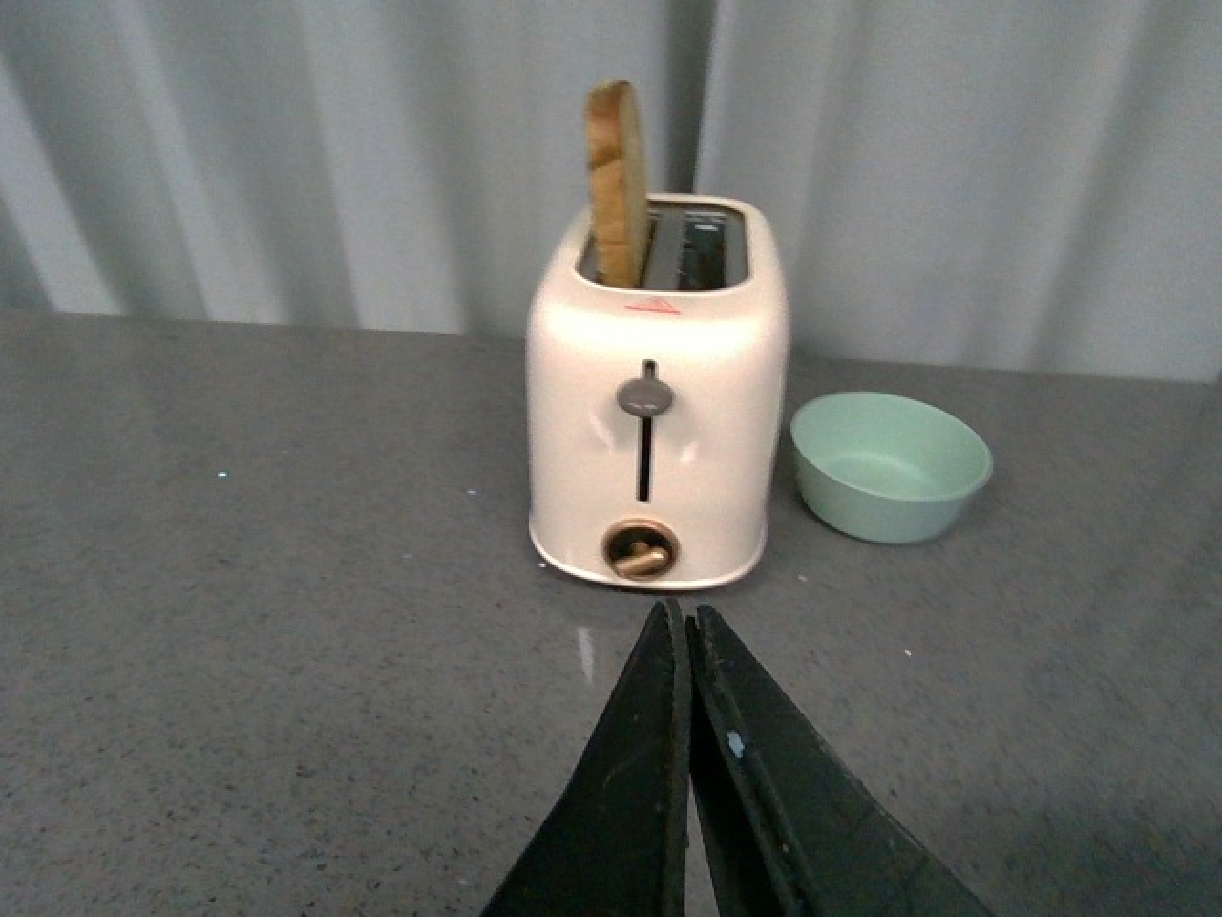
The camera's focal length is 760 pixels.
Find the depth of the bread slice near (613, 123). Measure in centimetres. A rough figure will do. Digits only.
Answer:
36
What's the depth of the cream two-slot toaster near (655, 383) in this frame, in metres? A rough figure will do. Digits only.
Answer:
0.32
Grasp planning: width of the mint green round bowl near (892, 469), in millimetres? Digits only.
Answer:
114
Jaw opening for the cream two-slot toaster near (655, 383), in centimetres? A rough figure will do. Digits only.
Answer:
12
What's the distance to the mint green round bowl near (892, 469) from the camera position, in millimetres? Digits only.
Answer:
519
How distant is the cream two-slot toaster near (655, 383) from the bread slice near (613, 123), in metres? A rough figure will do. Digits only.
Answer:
0.13
